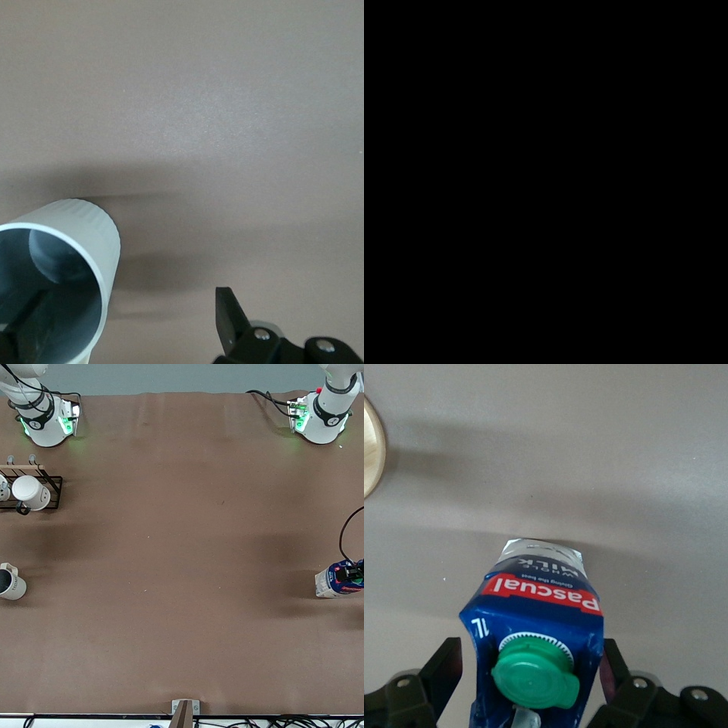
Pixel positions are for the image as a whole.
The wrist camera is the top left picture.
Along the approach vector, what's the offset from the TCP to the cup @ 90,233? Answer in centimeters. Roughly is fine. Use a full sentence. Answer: Moving straight along its axis, the tool tip reaches the level of the cup @ 90,233 after 2 cm.
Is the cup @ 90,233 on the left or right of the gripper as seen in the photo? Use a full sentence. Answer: From the hand's current position, the cup @ 90,233 is to the left.
